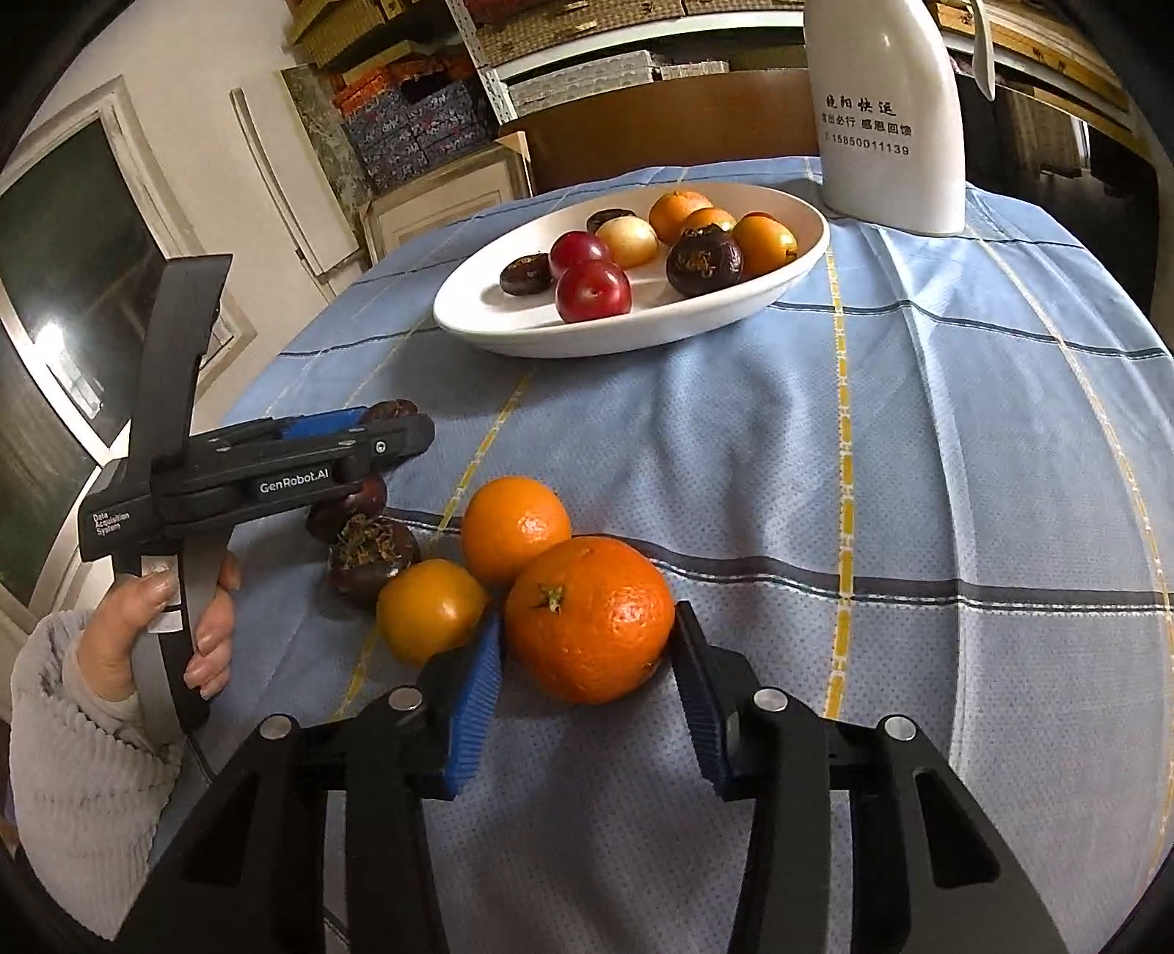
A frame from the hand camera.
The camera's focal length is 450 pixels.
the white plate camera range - 11.2 inches
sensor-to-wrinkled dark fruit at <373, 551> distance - 6.1 inches
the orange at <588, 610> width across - 1.6 inches
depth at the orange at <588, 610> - 3.9 inches
